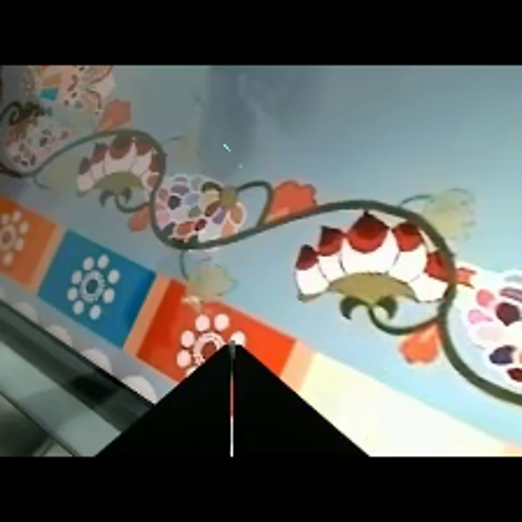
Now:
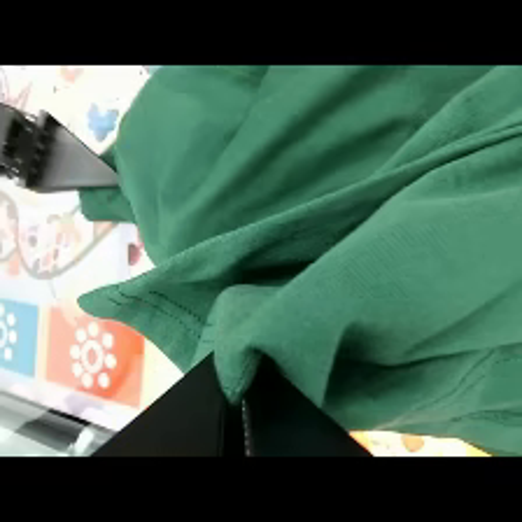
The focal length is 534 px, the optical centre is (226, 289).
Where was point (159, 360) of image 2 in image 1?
[301, 384]
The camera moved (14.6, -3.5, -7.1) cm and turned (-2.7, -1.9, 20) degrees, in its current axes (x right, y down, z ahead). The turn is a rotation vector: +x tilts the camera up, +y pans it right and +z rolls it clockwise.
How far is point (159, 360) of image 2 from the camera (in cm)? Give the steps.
Match in image 1: (301, 384)
Lens distortion: small
Corrected for the turn = (301, 384) rotated by (2.7, 1.9, -20) degrees = (342, 325)
Shift in x = 342 - 159 = 183 px
Pixels from centre = 342 - 226 = 116 px
Depth = (focal length × move right - pixels from centre × move ahead) / shift = (534 × 14.6 - 116 × (-7.1)) / 183 = (7796.4 - (-823.6)) / 183 = 8620 / 183 = 47.1 cm
